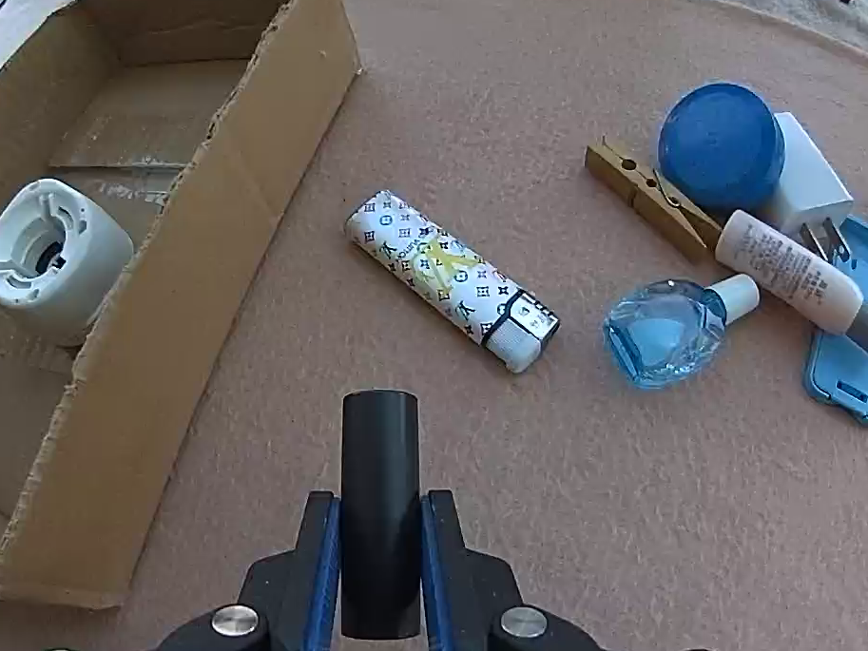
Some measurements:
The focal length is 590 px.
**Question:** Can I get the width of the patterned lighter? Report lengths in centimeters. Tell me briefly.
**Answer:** The patterned lighter has a width of 2.3 centimeters.

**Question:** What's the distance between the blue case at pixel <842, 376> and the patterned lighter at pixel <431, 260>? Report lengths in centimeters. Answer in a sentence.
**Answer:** Measured in 3D, the distance from the blue case at pixel <842, 376> to the patterned lighter at pixel <431, 260> is 14.7 centimeters.

